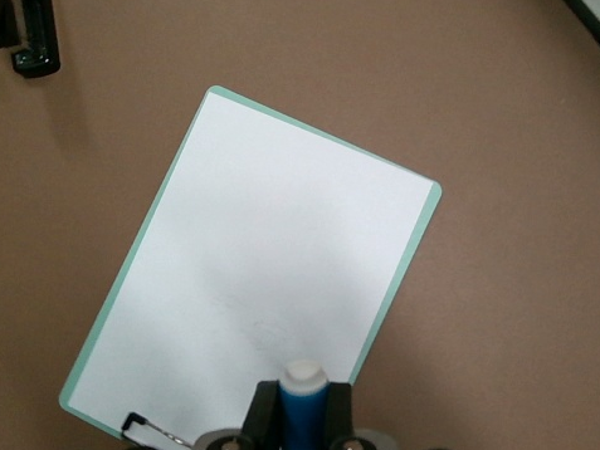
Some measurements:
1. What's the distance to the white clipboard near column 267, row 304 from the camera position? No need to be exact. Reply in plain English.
Depth: 0.41 m.
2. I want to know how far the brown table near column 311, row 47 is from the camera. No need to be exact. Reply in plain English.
I'd estimate 0.43 m.
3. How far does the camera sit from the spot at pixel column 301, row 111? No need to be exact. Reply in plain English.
It's roughly 0.42 m from the lens.
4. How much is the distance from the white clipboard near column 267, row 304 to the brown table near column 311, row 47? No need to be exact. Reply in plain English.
0.23 m
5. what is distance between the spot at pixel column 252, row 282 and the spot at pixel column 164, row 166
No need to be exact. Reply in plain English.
Roughly 0.13 m.
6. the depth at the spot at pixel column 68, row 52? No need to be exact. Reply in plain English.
Approximately 0.46 m.
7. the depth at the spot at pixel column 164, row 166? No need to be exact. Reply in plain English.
Depth: 0.44 m.
